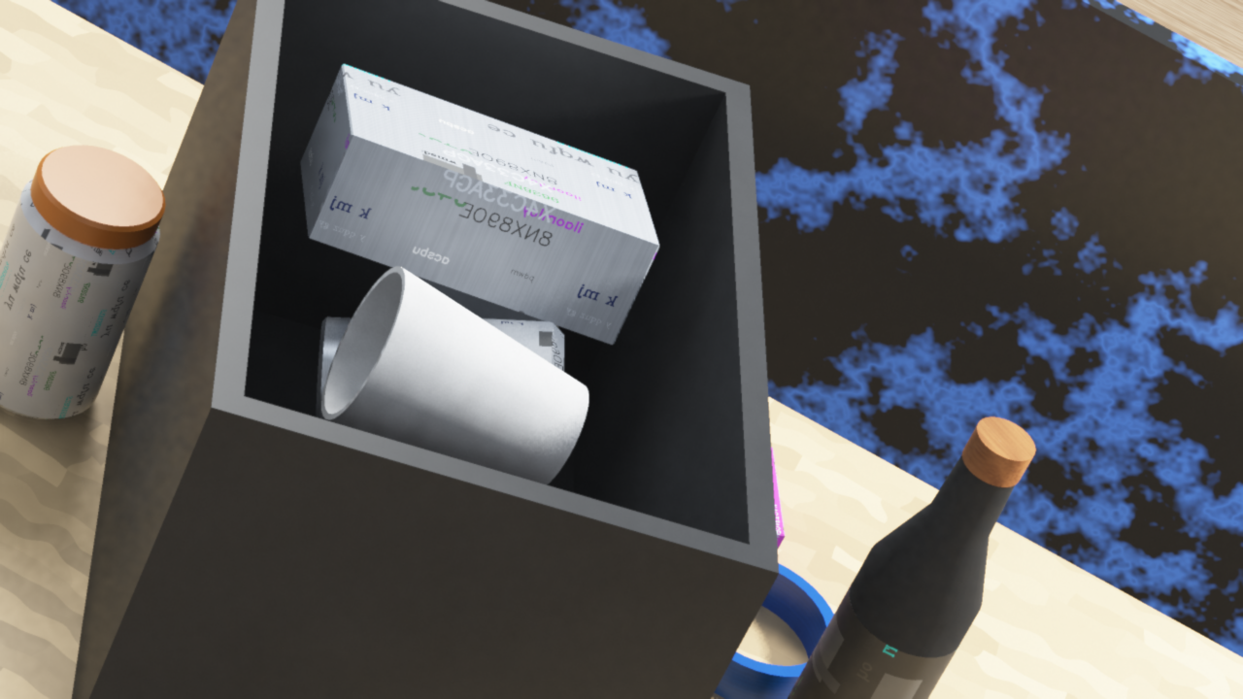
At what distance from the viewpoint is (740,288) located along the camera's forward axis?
1940 mm

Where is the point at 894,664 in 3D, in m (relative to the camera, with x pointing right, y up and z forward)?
(0.131, -0.151, 1.953)

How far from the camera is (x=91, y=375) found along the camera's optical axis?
6.600 ft

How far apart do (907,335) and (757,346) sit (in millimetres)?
559

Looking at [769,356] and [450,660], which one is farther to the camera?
[769,356]

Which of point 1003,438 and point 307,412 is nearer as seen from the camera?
point 1003,438

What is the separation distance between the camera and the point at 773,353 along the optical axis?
2.495 metres

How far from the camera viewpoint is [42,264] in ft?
6.436

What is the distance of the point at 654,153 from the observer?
2.092m

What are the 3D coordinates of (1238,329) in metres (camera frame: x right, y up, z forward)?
(0.360, 0.012, 2.381)

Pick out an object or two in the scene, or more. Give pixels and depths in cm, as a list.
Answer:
- bottle (921, 582): 193.1 cm
- box (477, 205): 193.1 cm

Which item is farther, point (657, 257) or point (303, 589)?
point (657, 257)

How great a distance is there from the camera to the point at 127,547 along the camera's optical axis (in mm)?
1847

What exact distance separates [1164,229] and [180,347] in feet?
2.353

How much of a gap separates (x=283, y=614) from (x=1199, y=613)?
2.798 ft

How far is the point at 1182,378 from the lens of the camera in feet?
7.904

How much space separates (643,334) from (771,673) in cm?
18.6

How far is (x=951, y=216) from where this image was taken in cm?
240.8
